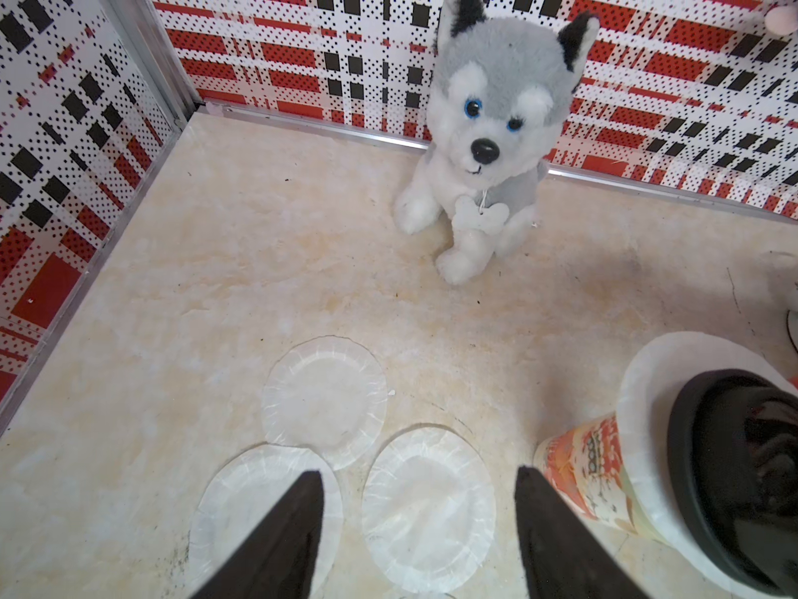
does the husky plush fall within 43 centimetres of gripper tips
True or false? true
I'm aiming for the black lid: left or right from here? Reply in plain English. I'm going with right.
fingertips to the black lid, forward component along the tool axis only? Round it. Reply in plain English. Around 4 centimetres to go.
